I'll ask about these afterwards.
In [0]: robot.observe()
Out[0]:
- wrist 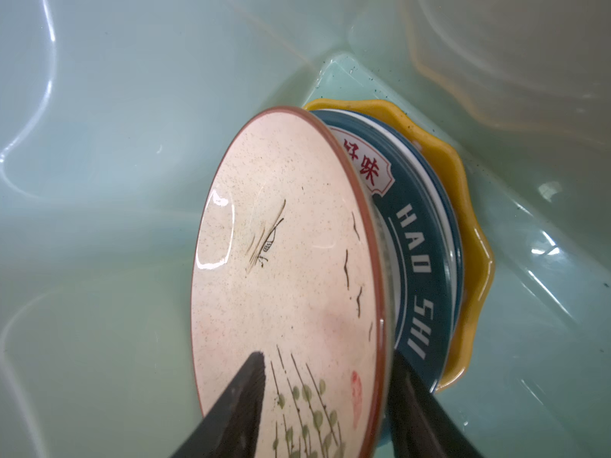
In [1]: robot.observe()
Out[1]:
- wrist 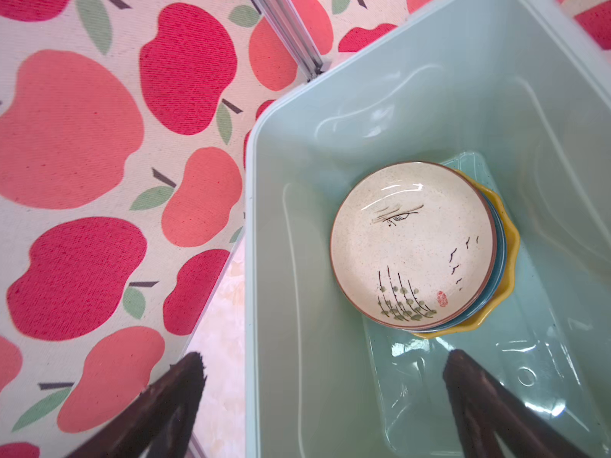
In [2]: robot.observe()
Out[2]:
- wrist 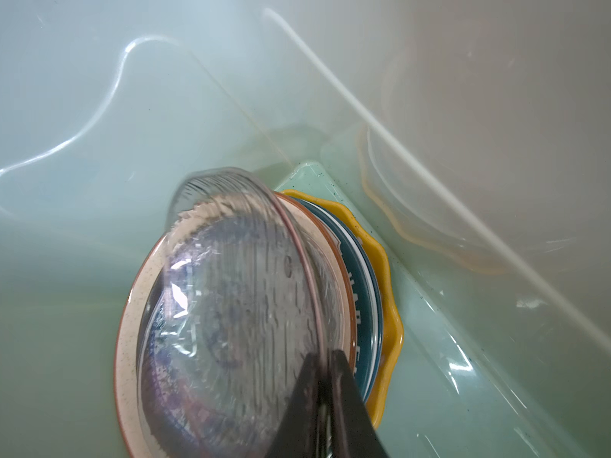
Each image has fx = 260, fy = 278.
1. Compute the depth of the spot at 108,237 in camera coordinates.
around 20.6 cm
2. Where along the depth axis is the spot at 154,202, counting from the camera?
around 20.4 cm
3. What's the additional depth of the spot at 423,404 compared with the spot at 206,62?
around 2.4 cm
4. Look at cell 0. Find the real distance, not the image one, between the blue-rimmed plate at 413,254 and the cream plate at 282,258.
around 7.0 cm
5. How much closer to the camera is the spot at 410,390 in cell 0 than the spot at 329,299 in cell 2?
6.9 cm
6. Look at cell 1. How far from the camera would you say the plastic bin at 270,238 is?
around 24.3 cm
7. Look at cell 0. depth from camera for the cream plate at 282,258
around 14.6 cm
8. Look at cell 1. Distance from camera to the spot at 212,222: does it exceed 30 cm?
yes
